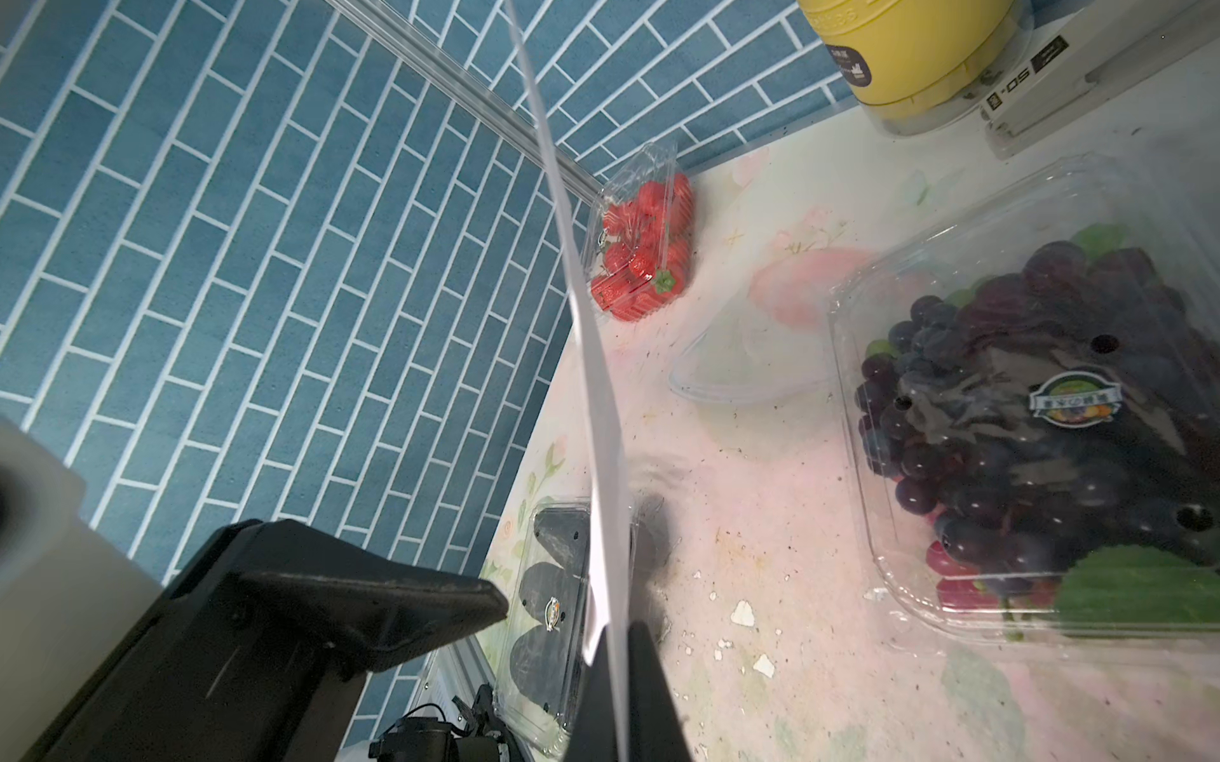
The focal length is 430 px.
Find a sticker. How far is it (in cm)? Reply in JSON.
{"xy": [1074, 402], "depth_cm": 17.3}
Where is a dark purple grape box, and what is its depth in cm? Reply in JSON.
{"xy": [1030, 429], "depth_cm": 18.5}
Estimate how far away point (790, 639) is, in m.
0.307
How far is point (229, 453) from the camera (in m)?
0.563
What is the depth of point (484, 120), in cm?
69.3
